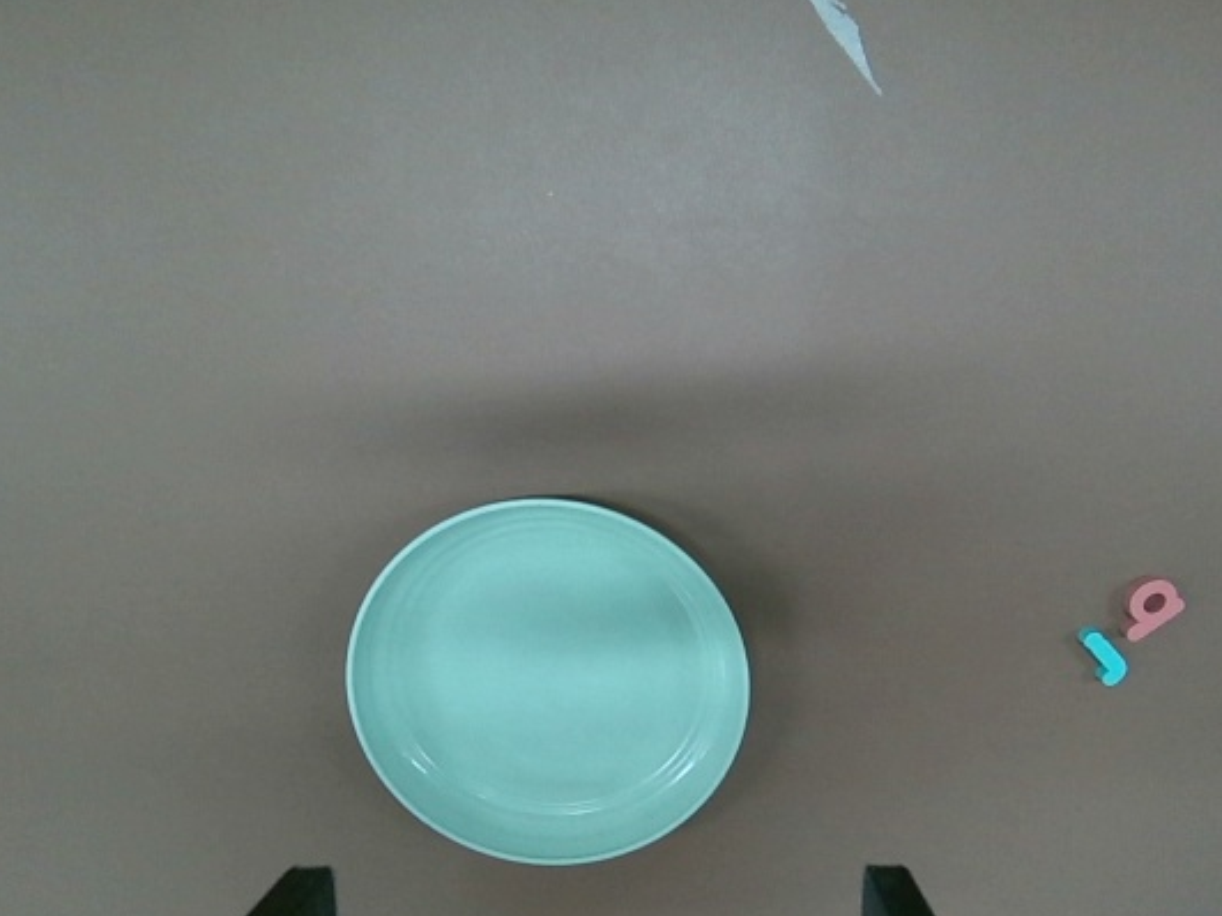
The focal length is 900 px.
Prompt: How wide is the green plate from the gripper's point of view (cm)?
Response: 19.8

